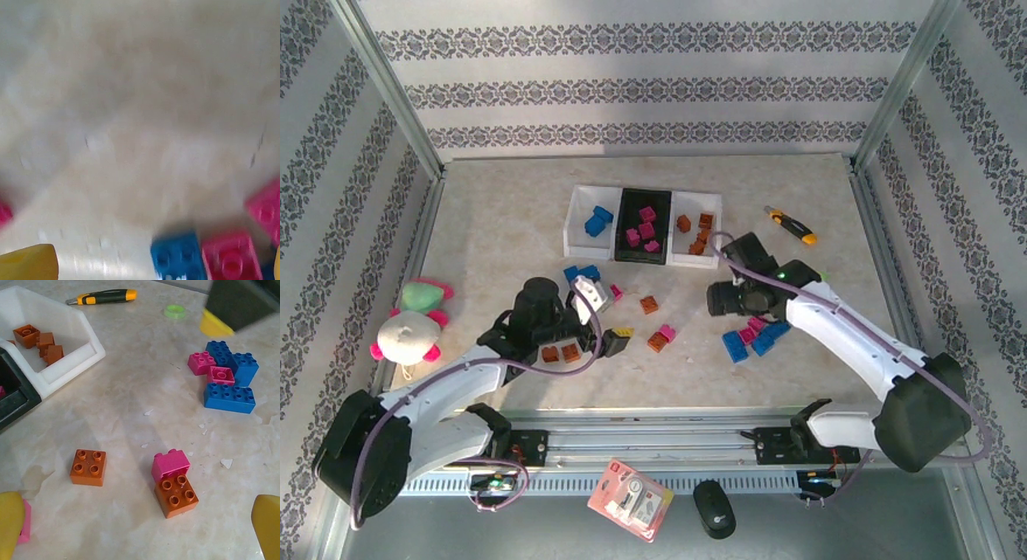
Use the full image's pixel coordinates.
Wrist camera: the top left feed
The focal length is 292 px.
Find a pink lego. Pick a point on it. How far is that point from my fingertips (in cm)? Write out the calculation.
Where the fingertips would meet: pixel (166, 258), depth ≈ 9.3 cm
Pink lego: pixel (231, 262), depth ≈ 18.5 cm
Forward = object depth - fingertip depth = 18.5 - 9.3 = 9.2 cm
Right of the fingertips ≈ 4.2 cm
Down from the fingertips ≈ 3.7 cm
Total distance = √(forward² + right² + down²) = √(9.2² + 4.2² + 3.7²) = 10.8 cm
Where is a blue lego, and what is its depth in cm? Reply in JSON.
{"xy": [179, 273], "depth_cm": 18.6}
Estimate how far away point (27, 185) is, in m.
0.213
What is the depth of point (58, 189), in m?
0.212
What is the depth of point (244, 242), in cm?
18.4
